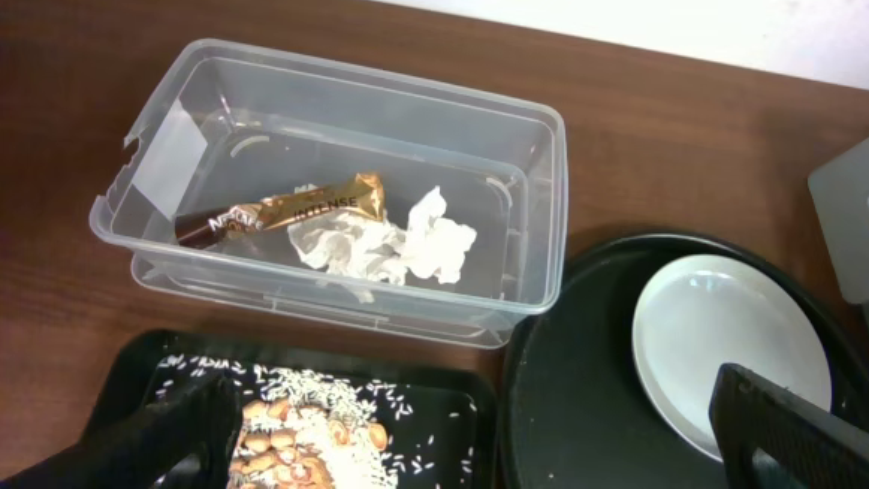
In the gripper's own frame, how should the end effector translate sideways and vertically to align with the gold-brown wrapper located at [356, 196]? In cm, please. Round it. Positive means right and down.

[-10, 9]

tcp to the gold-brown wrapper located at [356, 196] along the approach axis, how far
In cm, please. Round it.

30

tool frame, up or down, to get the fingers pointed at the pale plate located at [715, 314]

down

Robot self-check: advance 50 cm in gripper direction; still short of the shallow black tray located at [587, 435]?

No

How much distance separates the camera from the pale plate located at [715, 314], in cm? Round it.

46

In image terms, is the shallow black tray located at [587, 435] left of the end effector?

No

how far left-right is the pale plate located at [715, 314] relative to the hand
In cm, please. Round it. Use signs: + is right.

23

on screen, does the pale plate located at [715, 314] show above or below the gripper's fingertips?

Above

